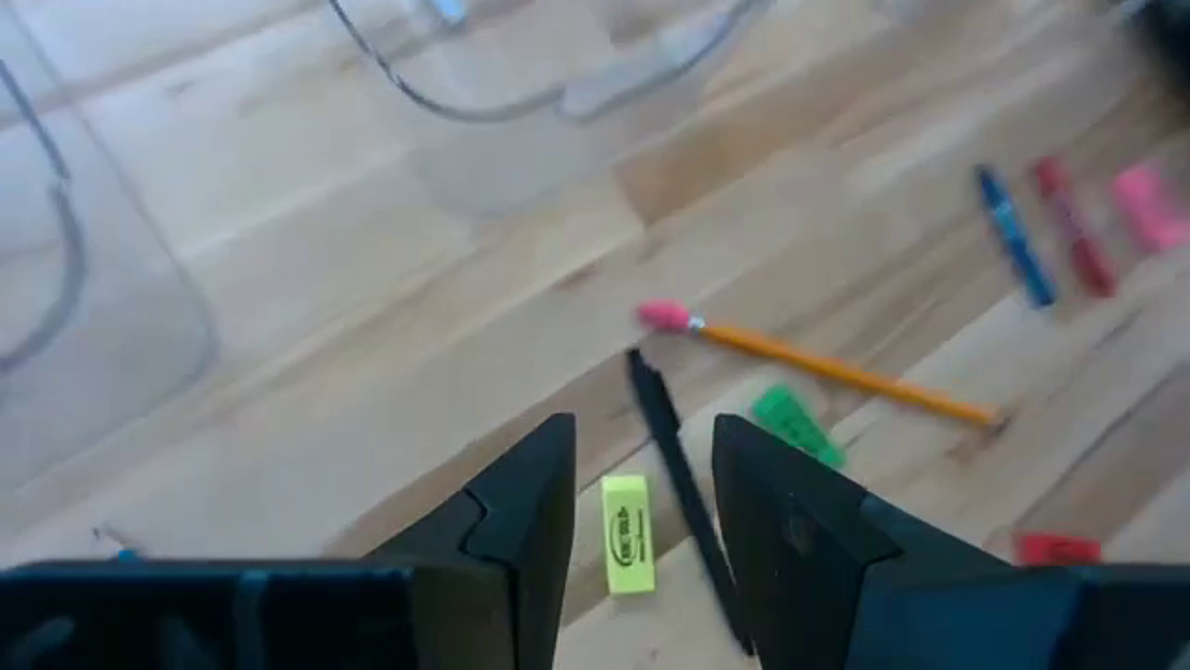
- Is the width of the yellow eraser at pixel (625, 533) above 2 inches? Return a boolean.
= false
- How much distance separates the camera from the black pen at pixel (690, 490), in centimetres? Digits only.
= 27.8
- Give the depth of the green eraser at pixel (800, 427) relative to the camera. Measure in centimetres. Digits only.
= 29.4
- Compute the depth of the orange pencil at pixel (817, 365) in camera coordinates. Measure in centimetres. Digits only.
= 30.3
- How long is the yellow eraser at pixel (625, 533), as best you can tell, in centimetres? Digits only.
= 5.2
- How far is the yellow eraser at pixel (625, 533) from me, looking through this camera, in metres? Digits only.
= 0.270
